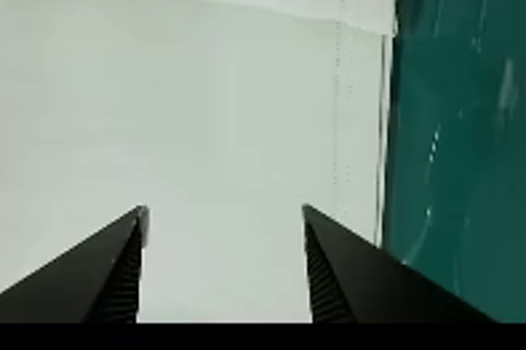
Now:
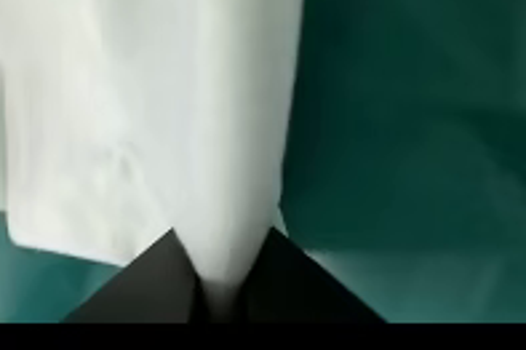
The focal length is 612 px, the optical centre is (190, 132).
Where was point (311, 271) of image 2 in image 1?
on the gripper
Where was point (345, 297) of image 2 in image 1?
on the gripper
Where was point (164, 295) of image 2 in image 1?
on the gripper
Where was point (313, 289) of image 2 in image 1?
on the gripper
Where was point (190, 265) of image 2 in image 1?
on the gripper
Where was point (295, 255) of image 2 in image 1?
on the gripper
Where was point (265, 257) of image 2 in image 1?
on the gripper
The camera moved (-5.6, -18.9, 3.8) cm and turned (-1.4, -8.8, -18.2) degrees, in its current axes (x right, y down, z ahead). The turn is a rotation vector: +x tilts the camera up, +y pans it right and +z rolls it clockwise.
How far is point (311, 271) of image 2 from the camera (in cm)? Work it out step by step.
Same point in image 1: it moves with the camera, so can't triangulate
Depth by eye: about 12.6 cm
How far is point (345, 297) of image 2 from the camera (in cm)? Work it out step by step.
Same point in image 1: it moves with the camera, so can't triangulate
Depth by eye: about 11.5 cm
